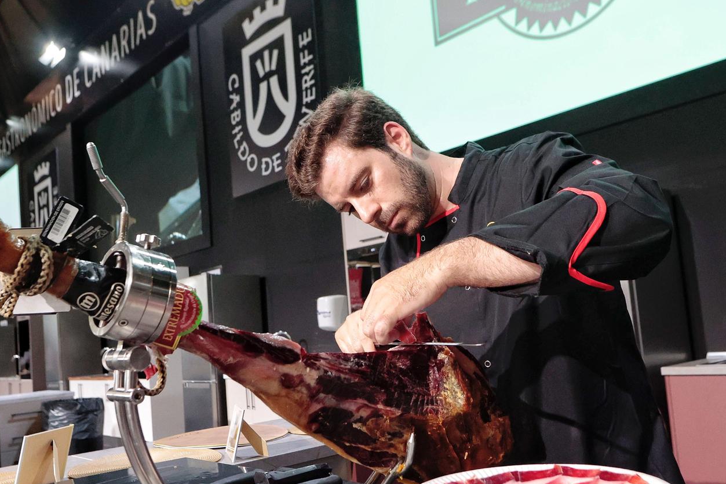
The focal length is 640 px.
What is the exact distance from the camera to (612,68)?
284 cm

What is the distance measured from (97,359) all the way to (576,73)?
5.48m

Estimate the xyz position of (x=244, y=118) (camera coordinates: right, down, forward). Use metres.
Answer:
(-0.90, -0.93, 4.92)

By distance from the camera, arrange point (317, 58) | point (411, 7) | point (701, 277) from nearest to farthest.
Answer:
point (701, 277)
point (411, 7)
point (317, 58)

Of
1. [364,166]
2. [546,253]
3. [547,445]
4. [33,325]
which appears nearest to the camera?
[546,253]

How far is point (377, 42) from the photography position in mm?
3785

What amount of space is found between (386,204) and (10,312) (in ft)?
2.99

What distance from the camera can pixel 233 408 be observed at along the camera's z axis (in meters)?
4.07

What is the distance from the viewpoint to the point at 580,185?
98 centimetres

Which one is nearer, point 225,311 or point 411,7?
point 411,7

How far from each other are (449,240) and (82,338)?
20.1 feet

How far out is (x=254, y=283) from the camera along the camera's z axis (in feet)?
15.9

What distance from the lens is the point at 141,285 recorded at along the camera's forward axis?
2.00ft

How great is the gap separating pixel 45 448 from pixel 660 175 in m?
2.67

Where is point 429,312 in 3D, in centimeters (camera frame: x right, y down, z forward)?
(14, 15, 137)

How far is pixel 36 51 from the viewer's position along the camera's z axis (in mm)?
7458

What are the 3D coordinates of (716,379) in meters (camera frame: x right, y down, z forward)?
(1.24, 0.49, 2.27)

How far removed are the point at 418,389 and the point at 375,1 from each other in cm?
335

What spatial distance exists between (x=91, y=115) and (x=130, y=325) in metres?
7.17

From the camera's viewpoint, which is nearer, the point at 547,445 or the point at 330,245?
the point at 547,445

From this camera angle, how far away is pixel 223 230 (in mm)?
5311

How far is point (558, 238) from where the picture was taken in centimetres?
85
